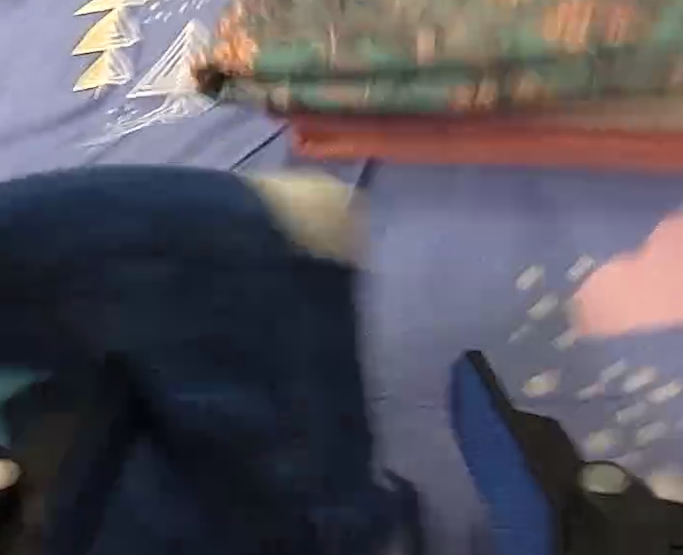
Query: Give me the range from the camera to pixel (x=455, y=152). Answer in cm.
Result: 21.3 cm.
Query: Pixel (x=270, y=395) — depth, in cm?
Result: Estimated at 11.6 cm.
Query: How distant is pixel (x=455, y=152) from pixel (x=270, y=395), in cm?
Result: I'd say 13.1 cm.
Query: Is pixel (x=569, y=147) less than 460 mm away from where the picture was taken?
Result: Yes
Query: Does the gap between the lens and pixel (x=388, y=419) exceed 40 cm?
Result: No
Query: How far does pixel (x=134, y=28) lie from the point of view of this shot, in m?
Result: Somewhere near 0.456 m.
